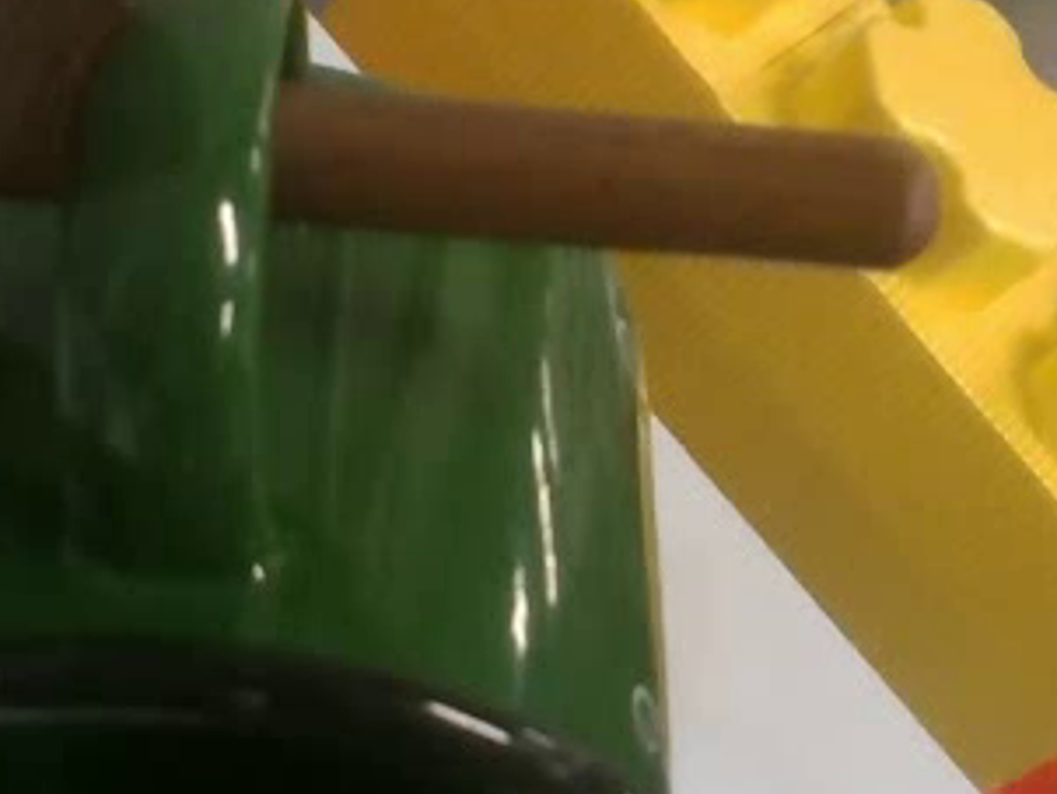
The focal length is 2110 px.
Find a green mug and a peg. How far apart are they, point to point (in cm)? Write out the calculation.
Green mug: pixel (274, 571), depth: about 14.0 cm
Peg: pixel (589, 183), depth: about 13.6 cm
Difference across the image: about 3.3 cm
Depth difference = 14.0 - 13.6 = 0.4 cm
Total distance = sqrt(difference across the image^2 + depth difference^2) = sqrt(3.3^2 + 0.4^2) = 3.3 cm
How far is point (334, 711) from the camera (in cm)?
13.2
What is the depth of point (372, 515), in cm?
14.6
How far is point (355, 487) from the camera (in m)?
0.146
